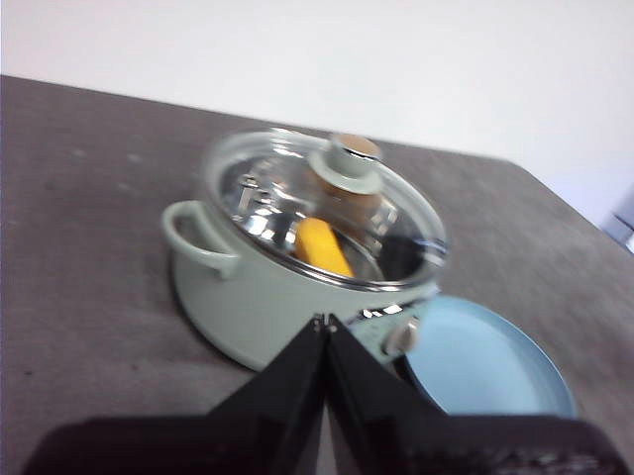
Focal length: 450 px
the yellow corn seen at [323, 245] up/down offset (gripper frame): down 4 inches
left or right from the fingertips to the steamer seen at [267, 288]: left
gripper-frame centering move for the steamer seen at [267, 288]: left 2 inches / down 3 inches
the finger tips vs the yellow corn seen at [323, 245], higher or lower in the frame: lower
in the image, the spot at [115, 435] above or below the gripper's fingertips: below
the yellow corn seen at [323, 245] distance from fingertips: 13 inches
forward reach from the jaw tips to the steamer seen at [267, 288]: 7 inches
